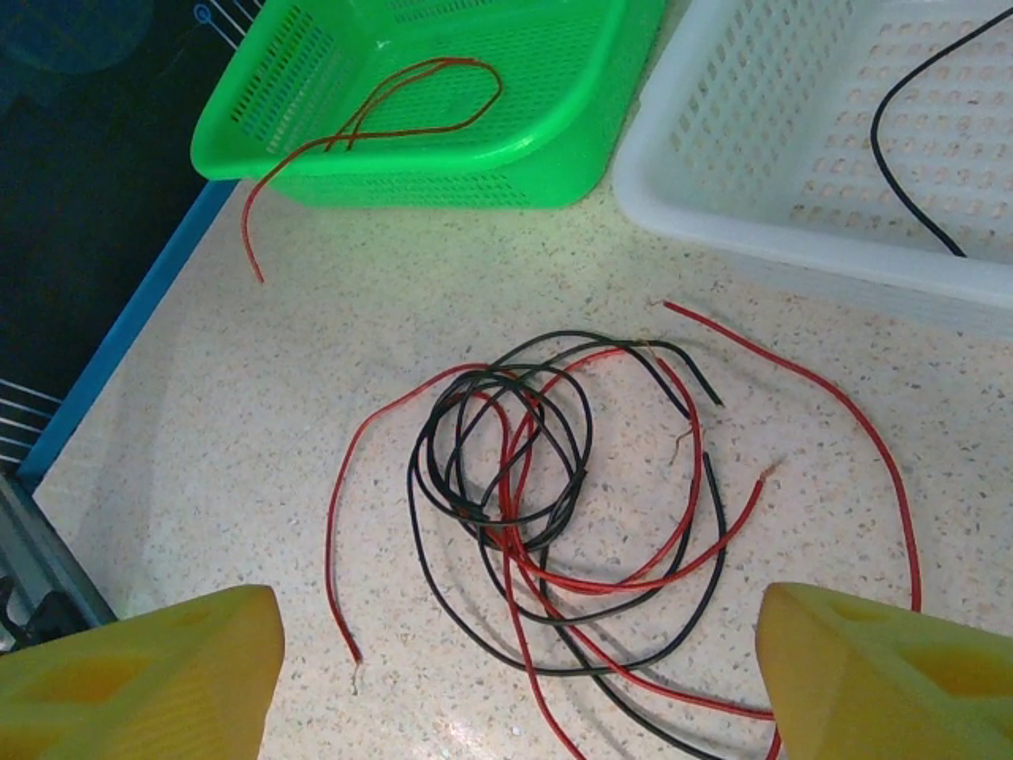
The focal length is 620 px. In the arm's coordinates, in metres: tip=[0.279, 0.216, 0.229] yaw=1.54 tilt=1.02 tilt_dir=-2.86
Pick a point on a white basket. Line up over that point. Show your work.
White basket: pixel (747, 159)
Going straight down, the gripper lands at: (741, 678)
Gap right in the image ≈ 0.052 m
Gap up in the image ≈ 0.238 m
Image right, in the arm's axes = (cos(yaw), sin(yaw)) = (cos(1.54), sin(1.54)) = (0.031, 1.000)
Image up, in the arm's axes = (-sin(yaw), cos(yaw)) = (-1.000, 0.031)
Move = gap right · image right + gap up · image up = 0.052 · (0.031, 1.000) + 0.238 · (-1.000, 0.031) = (-0.236, 0.059) m
New position = tip + move = (0.279, 0.216) + (-0.236, 0.059) = (0.043, 0.275) m
Length of the move = √((-0.236)² + 0.059²) = 0.243 m
Lined up before the move (within 0.02 m)? 0.243 ≥ 0.02, so no
